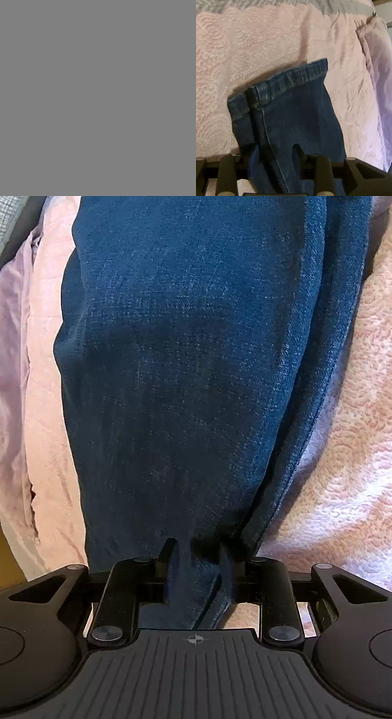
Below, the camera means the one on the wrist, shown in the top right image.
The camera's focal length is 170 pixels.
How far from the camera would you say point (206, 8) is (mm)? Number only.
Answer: 101
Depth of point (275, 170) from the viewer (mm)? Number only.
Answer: 155
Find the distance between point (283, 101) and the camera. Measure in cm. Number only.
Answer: 17
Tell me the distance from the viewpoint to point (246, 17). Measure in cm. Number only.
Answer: 14
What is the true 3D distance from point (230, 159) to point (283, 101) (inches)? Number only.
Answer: 3
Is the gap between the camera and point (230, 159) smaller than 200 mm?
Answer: Yes
